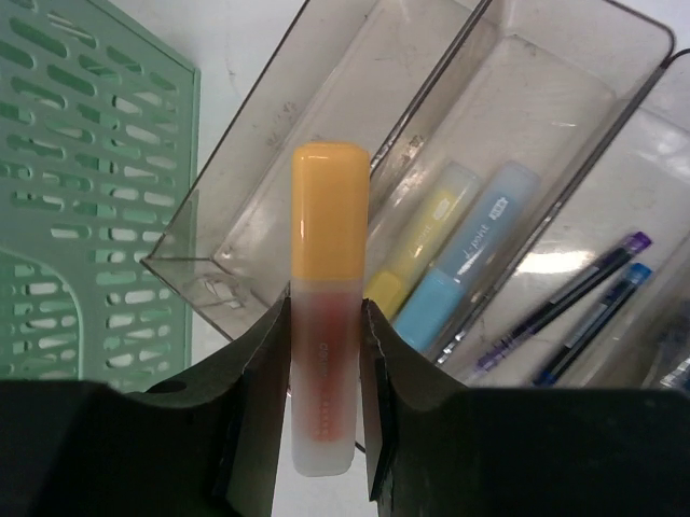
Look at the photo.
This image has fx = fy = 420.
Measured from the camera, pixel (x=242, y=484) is 3 in away.
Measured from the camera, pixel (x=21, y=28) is 7 in away.
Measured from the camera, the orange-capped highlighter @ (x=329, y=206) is 5 in away.
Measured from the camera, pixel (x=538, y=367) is 9 in away.
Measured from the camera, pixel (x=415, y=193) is 10 in away.
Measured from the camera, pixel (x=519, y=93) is 9 in away.
